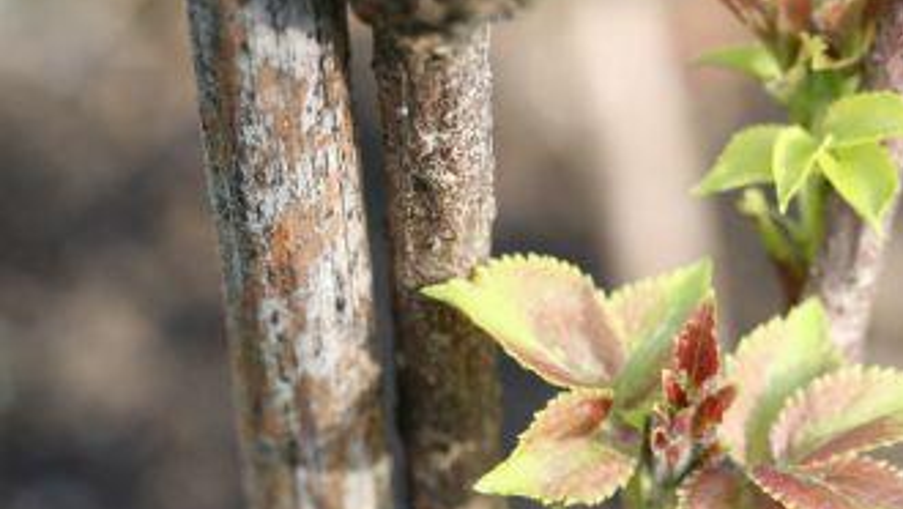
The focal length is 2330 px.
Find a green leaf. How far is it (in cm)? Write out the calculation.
Location: (543, 318)
Edges: (452, 280), (619, 362)
Size in pixels = √((619 - 452)² + (362 - 280)²) = 186 px
Physical size ≈ 2.8 cm
Distance from the camera = focal length · physical size / size in pixels = 2330 · 2.8 / 186 = 35.1 cm
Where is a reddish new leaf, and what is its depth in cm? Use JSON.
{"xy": [860, 507], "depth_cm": 33.8}
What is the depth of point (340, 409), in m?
0.367
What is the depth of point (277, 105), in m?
0.320
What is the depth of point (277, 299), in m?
0.346
